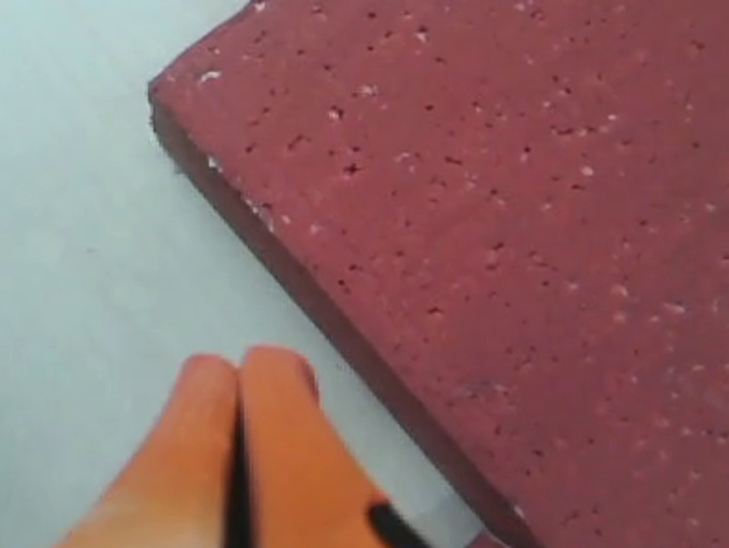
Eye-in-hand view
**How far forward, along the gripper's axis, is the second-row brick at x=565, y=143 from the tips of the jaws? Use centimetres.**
7.3 centimetres

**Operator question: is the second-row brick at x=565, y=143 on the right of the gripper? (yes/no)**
Yes

